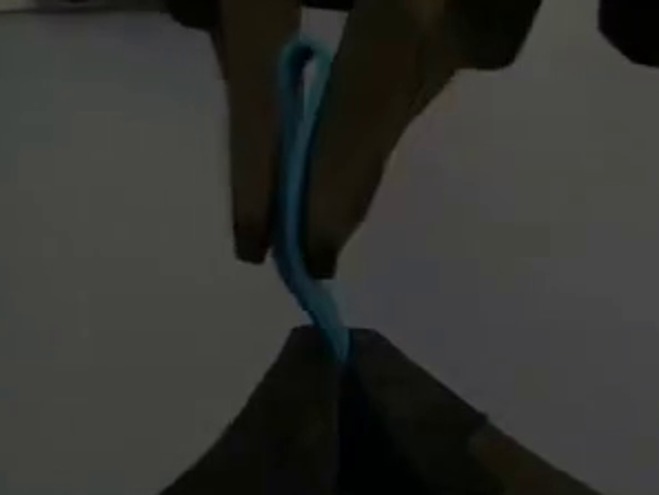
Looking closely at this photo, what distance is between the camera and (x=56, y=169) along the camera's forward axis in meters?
0.31

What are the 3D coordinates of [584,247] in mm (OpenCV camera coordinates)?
(107, 0, 314)

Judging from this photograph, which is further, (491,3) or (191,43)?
(191,43)

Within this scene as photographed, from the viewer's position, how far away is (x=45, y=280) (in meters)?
0.28

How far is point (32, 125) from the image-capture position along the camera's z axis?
1.081 feet

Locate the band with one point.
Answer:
(293, 223)

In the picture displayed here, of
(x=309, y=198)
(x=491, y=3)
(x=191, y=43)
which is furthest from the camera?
(x=191, y=43)

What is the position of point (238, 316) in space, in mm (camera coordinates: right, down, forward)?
(-36, 26, 277)

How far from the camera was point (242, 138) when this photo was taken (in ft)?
0.33

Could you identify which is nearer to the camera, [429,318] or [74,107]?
[429,318]

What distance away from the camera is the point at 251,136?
0.10 m

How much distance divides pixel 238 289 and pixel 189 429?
6.0 centimetres

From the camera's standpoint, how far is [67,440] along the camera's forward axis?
239mm

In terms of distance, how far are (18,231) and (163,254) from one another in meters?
0.06

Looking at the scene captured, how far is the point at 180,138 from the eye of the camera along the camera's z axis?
13.11 inches

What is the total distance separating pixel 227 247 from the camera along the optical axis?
0.30m

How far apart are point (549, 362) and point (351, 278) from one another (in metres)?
0.08

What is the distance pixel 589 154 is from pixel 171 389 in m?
0.22
